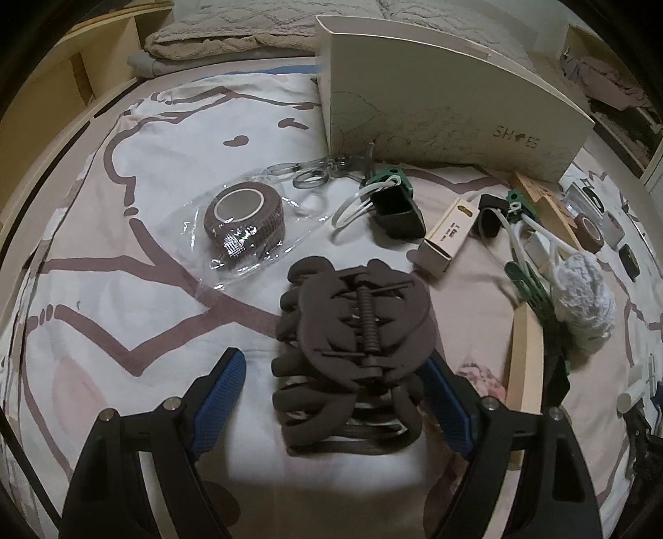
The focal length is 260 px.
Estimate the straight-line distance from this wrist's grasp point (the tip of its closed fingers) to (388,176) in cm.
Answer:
10.7

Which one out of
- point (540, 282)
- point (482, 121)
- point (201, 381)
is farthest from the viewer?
point (482, 121)

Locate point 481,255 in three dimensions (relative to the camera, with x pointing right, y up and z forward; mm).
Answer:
(87, 15, 124)

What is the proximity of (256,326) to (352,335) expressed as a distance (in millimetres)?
45

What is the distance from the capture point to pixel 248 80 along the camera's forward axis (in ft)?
0.79

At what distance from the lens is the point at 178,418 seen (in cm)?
6.2

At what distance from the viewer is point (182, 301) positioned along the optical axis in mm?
109

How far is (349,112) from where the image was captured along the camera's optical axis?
13.9cm

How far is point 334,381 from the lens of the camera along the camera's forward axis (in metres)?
0.08

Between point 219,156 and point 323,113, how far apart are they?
108 millimetres

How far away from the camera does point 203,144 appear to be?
0.18 metres

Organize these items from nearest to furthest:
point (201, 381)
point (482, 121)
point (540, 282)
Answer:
point (201, 381) < point (540, 282) < point (482, 121)

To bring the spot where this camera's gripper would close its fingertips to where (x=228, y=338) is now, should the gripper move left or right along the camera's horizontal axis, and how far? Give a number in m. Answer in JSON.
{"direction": "left", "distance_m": 0.042}

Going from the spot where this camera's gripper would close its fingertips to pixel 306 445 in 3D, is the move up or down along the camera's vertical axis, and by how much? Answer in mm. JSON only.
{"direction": "down", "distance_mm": 27}

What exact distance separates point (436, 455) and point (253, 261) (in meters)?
0.12

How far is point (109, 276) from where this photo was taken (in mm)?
110

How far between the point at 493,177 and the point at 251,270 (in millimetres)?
202

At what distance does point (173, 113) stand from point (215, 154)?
0.13 metres

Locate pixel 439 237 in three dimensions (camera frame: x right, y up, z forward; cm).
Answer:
(5.5, 2.2, 11.4)

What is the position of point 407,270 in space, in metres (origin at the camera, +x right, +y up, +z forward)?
(0.040, 0.006, 0.123)

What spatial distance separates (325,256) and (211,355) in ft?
0.23

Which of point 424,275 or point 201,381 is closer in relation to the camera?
point 201,381

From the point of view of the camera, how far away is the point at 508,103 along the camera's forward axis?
112 millimetres

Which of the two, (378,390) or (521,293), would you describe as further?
(521,293)

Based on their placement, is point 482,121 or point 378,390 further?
point 482,121

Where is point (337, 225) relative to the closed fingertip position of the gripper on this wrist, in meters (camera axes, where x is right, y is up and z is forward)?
(0.006, 0.065, 0.003)

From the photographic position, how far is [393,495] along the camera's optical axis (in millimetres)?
72
